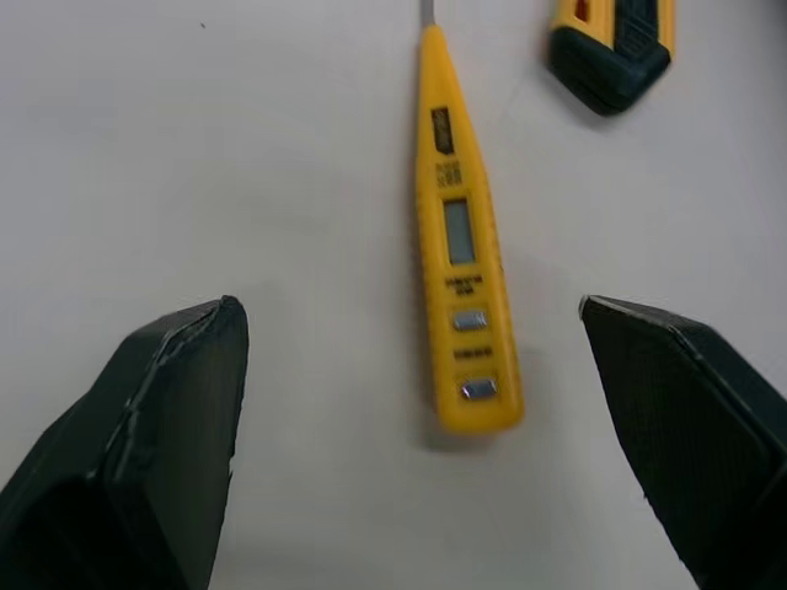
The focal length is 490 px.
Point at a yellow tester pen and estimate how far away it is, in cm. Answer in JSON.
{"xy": [471, 334], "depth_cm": 11.3}
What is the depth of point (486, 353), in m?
0.112
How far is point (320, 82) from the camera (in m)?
0.149
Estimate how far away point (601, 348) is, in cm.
9.4
